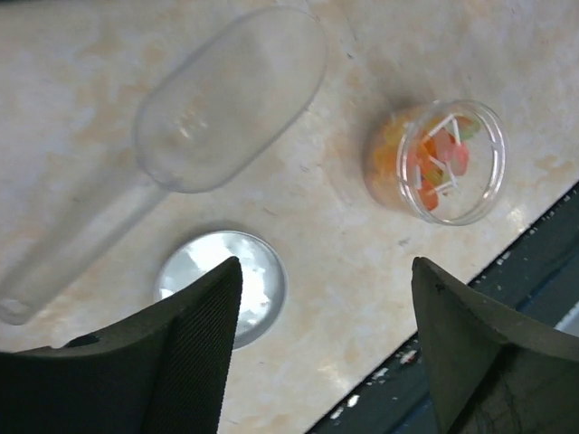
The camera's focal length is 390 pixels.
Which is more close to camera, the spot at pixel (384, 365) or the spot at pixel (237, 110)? The spot at pixel (237, 110)
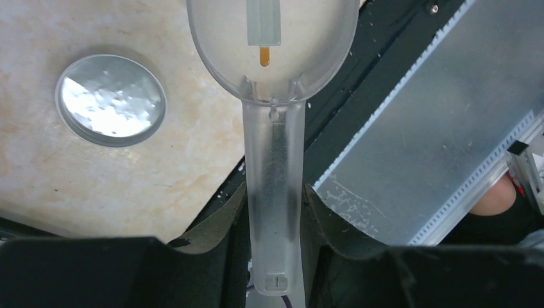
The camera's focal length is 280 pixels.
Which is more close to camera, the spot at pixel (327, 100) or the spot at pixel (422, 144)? The spot at pixel (327, 100)
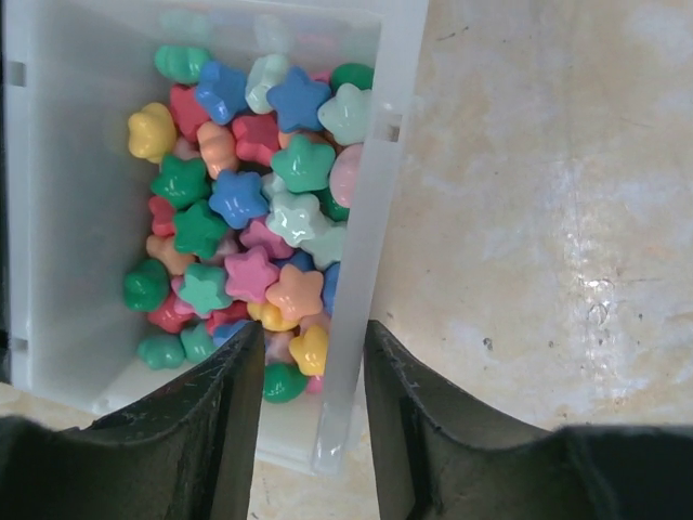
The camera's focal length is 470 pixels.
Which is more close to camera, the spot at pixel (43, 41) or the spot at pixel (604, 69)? The spot at pixel (43, 41)
